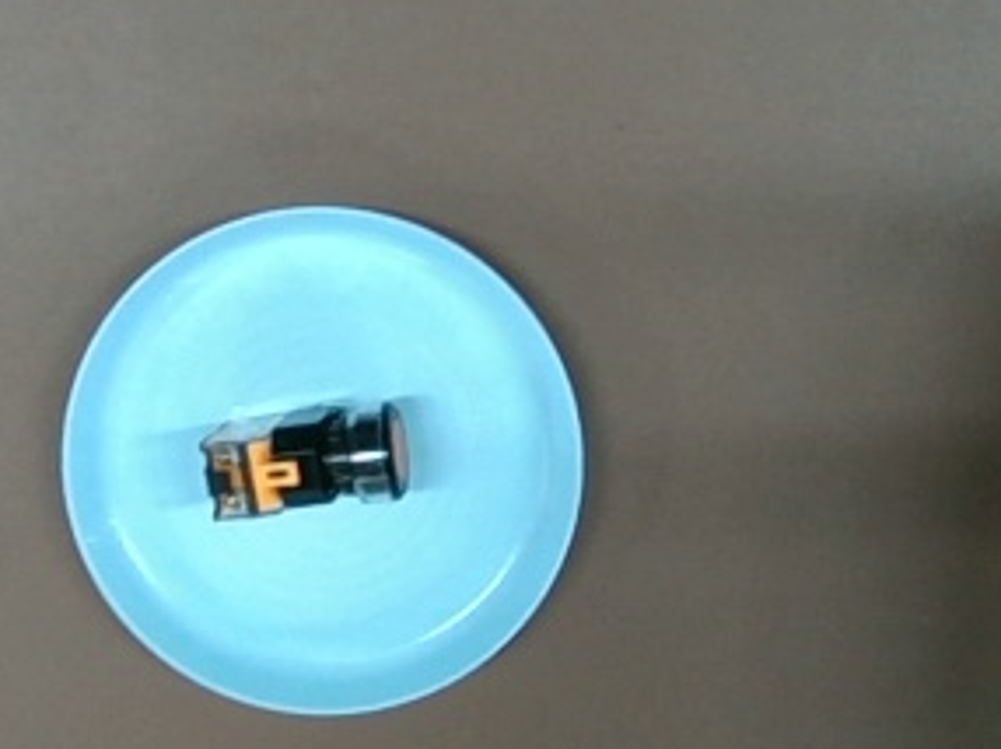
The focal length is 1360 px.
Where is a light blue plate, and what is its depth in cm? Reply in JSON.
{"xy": [348, 607], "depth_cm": 50.7}
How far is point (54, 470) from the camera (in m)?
0.507
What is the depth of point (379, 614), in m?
0.506
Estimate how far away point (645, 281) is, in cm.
48.1
